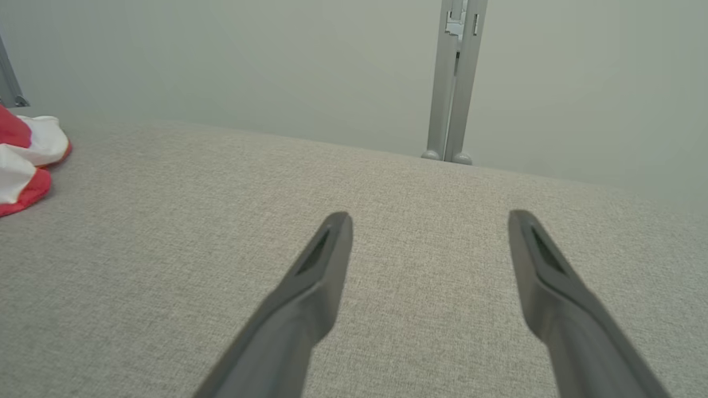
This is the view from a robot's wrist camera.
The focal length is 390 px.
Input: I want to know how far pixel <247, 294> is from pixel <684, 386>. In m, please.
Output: 0.274 m
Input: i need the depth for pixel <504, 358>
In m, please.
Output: 0.223 m
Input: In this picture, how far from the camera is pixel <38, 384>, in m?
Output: 0.226 m
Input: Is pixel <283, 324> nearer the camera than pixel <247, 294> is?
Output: yes
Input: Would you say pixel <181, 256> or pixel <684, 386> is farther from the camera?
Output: pixel <181, 256>
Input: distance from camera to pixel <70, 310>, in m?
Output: 0.264 m
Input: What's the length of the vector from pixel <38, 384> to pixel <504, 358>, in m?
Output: 0.251 m
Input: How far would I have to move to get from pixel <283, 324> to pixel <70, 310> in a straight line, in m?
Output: 0.249 m
